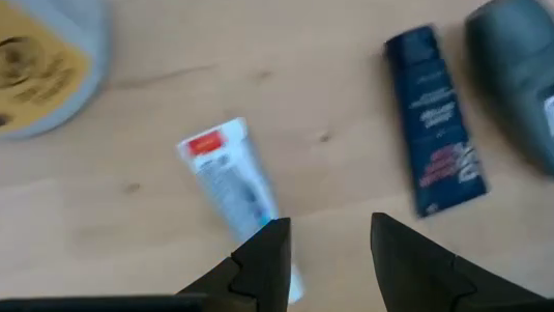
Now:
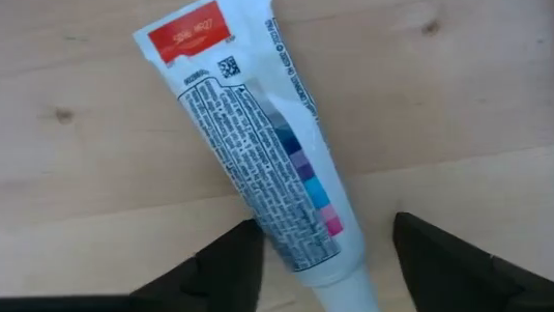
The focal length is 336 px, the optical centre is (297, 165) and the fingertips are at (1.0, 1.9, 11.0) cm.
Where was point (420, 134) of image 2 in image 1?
[322, 192]
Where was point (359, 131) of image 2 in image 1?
[289, 192]
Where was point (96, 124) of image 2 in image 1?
[150, 192]
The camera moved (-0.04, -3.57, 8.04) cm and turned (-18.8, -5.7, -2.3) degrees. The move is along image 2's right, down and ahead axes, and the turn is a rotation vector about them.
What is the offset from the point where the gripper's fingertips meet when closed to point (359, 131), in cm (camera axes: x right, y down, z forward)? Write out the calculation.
Match in image 1: (289, 192)
Lens distortion: small
With the camera's turn undone = (289, 192) rotated by (18.8, 5.7, 2.3) degrees = (324, 80)
Shift in y = 80 - 131 = -51 px
Pixels from centre = 80 - 165 = -85 px
Depth = (focal length · move down - pixels from centre · move ahead) / shift = (336 · (-3.57) - (-85) · 8.04) / (-51) = (-1199.52 - (-683.4)) / (-51) = -516.12 / (-51) = 10.1 cm
Right of the camera = (x - centre x) · depth / focal length = (359 - 297) · 10.1 / 336 = 1.9 cm
Down from the camera = (y - centre y) · depth / focal length = (131 - 165) · 10.1 / 336 = -1.0 cm
From the fingertips = (right, down, depth) - fingertips = (1.9, -1.0, 10.1) - (1.0, 1.9, 11.0) = (0.9, -2.9, -0.9) cm
Between the fingers? no
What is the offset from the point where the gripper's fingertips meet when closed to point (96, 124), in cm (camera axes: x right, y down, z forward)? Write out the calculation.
Match in image 1: (150, 192)
Lens distortion: small
With the camera's turn undone = (150, 192) rotated by (18.8, 5.7, 2.3) degrees = (186, 76)
Shift in x = 186 - 96 = 90 px
Pixels from centre = 186 - 297 = -111 px
Depth = (focal length · move right - pixels from centre · move ahead) / shift = (336 · (-0.04) - (-111) · 8.04) / 90 = (-13.44 - (-892.44)) / 90 = 879 / 90 = 9.8 cm
Right of the camera = (x - centre x) · depth / focal length = (96 - 297) · 9.8 / 336 = -5.9 cm
Down from the camera = (y - centre y) · depth / focal length = (124 - 165) · 9.8 / 336 = -1.2 cm
From the fingertips = (right, down, depth) - fingertips = (-5.9, -1.2, 9.8) - (1.0, 1.9, 11.0) = (-6.9, -3.1, -1.2) cm
Between the fingers? no
